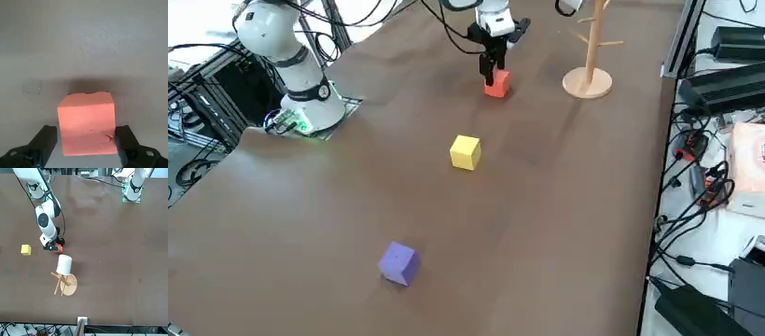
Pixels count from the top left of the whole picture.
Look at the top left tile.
> Pick the nearer of the red cube at (87, 123) and pixel (138, 69). Answer in a sentence.
The nearer to the camera, of the red cube at (87, 123) and pixel (138, 69), is the red cube at (87, 123).
> please estimate depth for pixel (42, 10)
Answer in a sentence.
From where the picture was taken, pixel (42, 10) is about 19.3 cm away.
> If you measured from the camera, would pixel (4, 96) or pixel (78, 120) be closer? Answer in a sentence.
In the depth comparison of pixel (4, 96) and pixel (78, 120), the closer one is pixel (78, 120).
